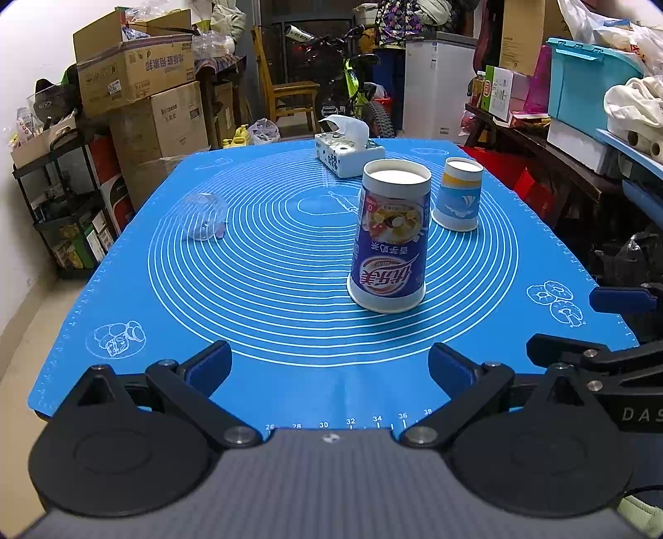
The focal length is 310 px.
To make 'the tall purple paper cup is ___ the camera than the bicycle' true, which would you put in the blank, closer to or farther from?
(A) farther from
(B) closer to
(B)
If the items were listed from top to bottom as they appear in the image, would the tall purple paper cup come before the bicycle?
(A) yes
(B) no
(B)
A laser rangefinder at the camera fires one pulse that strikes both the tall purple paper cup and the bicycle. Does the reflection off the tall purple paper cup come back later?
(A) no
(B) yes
(A)
